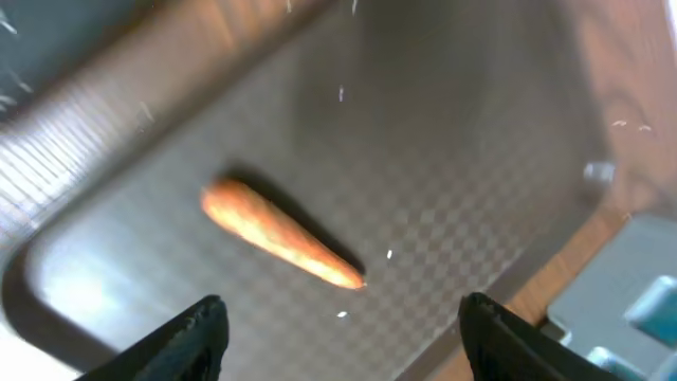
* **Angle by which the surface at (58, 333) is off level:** 21 deg
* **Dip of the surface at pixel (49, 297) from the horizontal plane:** 0 deg
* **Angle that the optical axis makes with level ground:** 65 deg
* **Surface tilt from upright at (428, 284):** 90 deg
